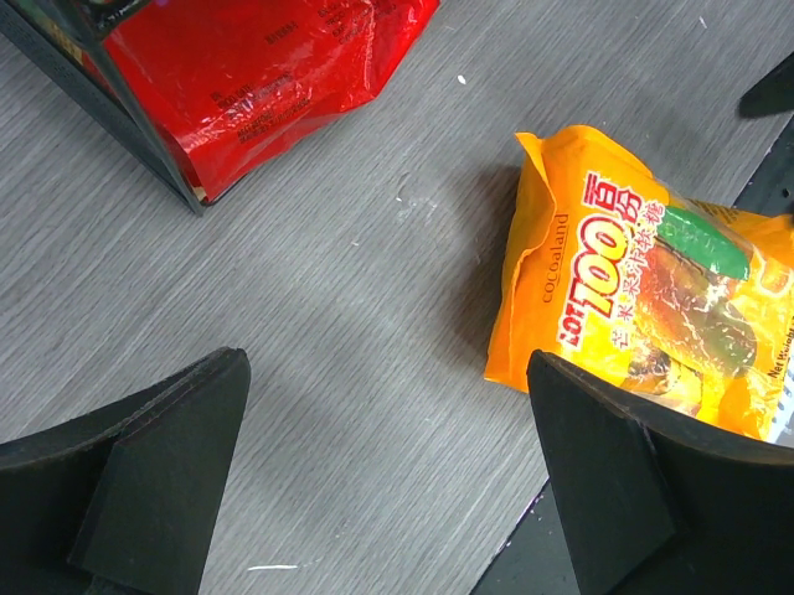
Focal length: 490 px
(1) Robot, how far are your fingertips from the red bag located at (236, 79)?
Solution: 11.6 cm.
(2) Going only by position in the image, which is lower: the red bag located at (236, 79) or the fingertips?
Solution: The fingertips.
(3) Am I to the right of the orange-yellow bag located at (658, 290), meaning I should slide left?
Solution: No.
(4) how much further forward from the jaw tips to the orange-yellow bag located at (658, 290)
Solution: 6.8 cm.
